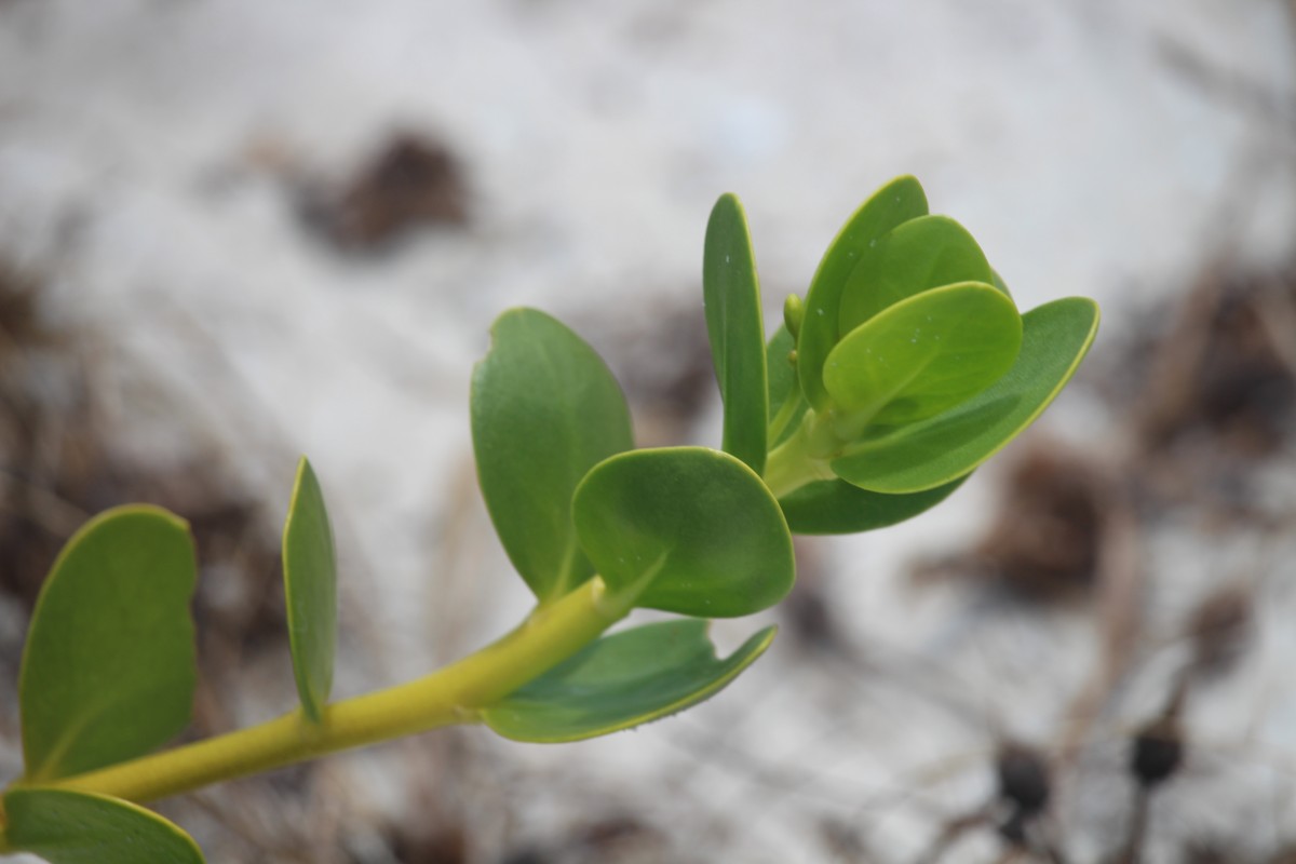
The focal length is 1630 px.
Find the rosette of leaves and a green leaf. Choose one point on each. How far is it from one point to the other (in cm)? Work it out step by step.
Rosette of leaves: pixel (883, 363), depth ≈ 22.3 cm
Green leaf: pixel (542, 441), depth ≈ 25.3 cm
Gap across the image ≈ 5.0 cm
Depth gap = 25.3 − 22.3 = 3.0 cm
Straight-line distance = √(gap across the image² + depth gap²) = √(5.0² + 3.0²) = 5.8 cm
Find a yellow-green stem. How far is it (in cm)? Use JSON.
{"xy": [372, 712], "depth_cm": 23.5}
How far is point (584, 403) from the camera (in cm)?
25.6
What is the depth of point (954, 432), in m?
0.232
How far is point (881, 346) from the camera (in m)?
0.221
